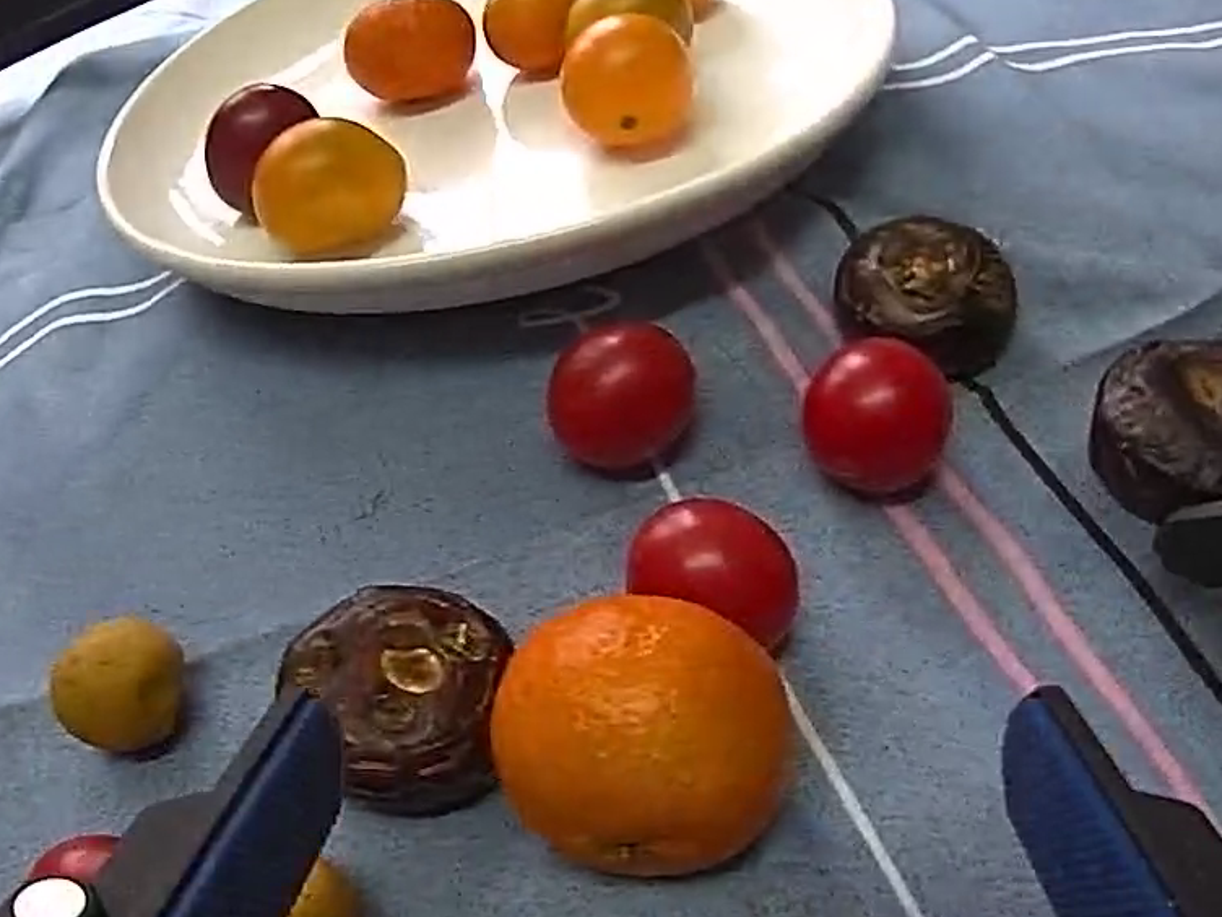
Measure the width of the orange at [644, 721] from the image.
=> ~43 mm
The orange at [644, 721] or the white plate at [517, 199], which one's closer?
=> The orange
